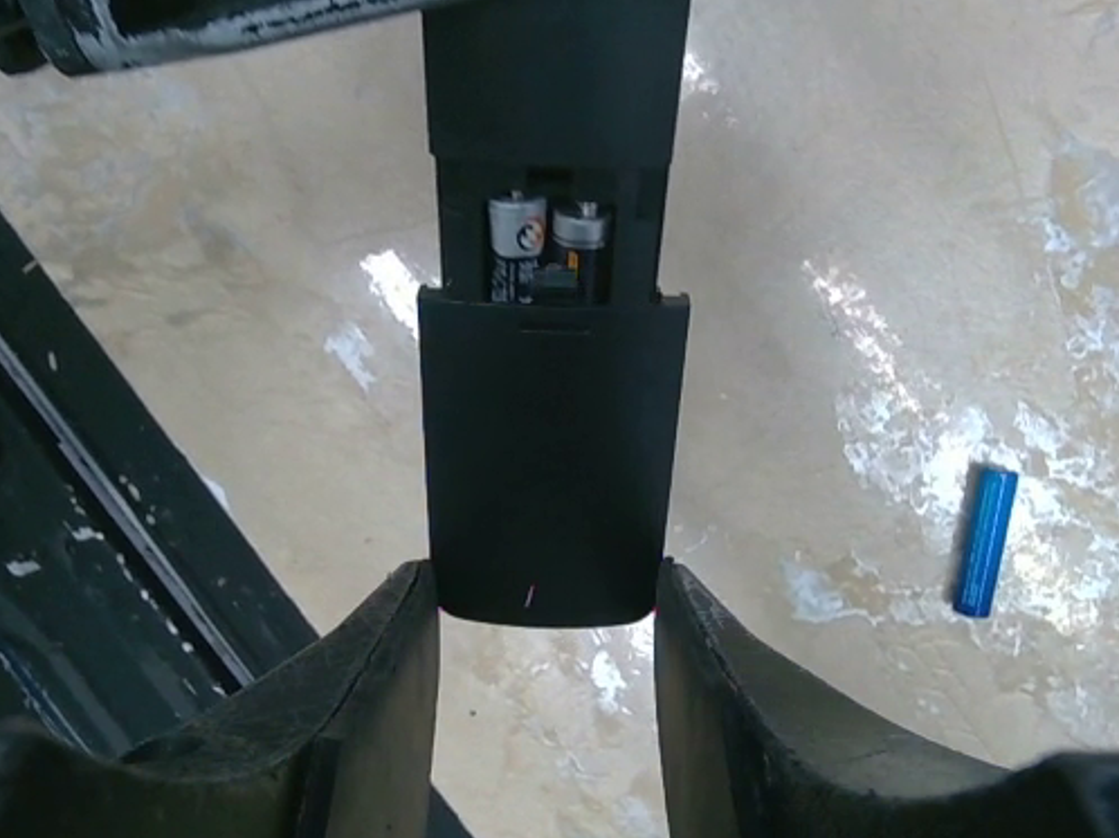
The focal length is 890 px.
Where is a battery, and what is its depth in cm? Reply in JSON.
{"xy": [517, 216], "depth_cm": 12.2}
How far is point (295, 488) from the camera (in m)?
0.291
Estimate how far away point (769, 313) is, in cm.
25.6
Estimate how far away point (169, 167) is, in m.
0.281
